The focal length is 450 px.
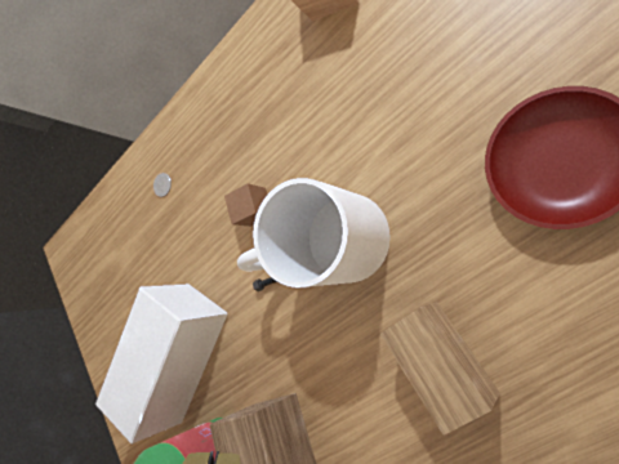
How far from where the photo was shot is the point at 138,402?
1.241 ft

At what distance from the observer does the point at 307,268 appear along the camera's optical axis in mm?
346

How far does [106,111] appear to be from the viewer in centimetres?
79.8

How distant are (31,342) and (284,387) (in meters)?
0.490

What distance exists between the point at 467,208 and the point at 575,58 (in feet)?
0.374

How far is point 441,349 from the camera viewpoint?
27.8 cm

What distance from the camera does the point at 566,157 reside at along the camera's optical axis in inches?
11.22

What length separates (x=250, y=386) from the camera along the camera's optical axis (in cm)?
39.7

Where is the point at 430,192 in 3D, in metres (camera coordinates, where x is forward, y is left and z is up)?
(0.330, -0.088, 0.029)

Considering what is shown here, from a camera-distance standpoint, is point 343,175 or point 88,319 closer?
point 343,175

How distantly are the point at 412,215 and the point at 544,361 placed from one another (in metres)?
0.128

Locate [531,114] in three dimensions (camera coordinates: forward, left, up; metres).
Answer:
(0.290, -0.141, 0.075)

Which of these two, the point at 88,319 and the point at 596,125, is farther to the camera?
the point at 88,319

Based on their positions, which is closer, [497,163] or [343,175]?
[497,163]

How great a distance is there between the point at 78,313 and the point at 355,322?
350 millimetres

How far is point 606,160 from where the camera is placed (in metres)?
0.274

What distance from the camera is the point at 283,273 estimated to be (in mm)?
308
